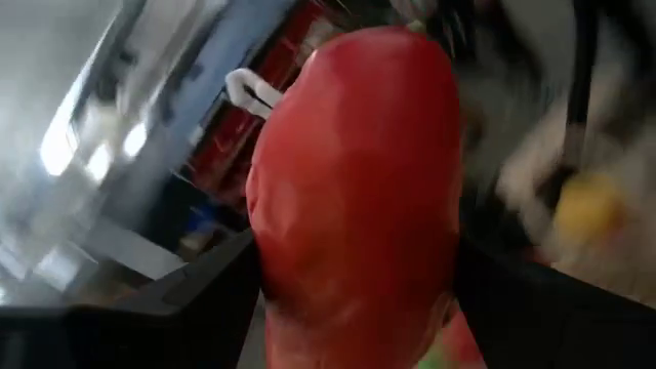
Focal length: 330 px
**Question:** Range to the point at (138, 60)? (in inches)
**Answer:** The camera sees the point at (138, 60) at a depth of 127.6 in.

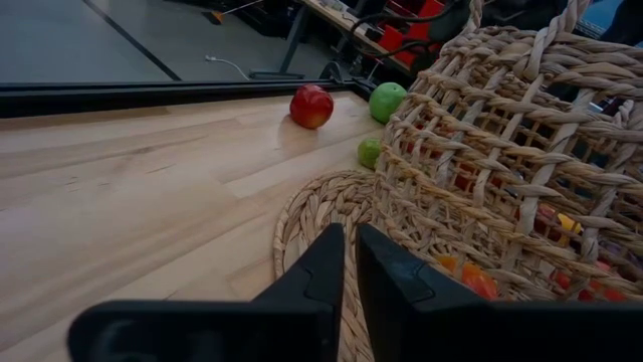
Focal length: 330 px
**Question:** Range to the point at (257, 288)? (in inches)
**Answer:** The camera sees the point at (257, 288) at a depth of 9.5 in.

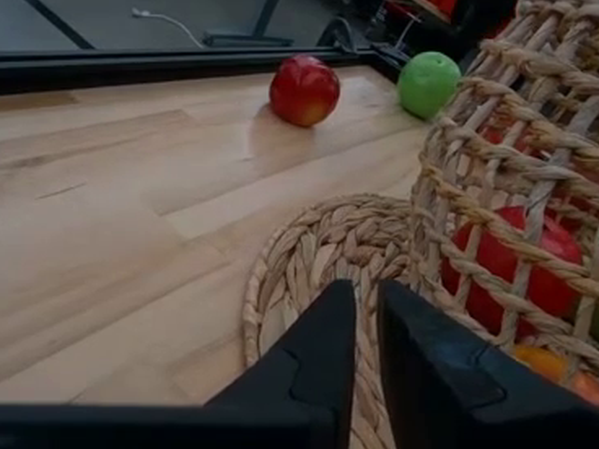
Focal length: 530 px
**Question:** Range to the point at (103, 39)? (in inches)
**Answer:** The camera sees the point at (103, 39) at a depth of 101.8 in.

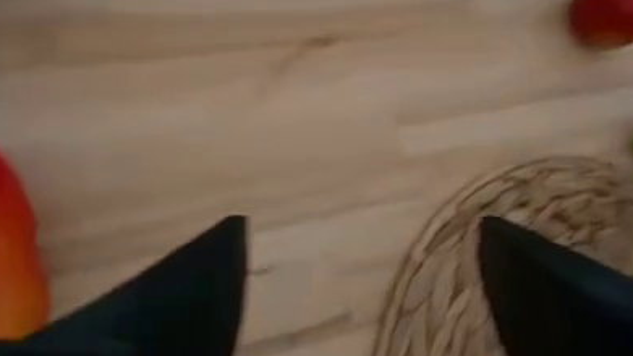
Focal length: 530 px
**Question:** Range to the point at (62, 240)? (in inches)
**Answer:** The camera sees the point at (62, 240) at a depth of 10.6 in.

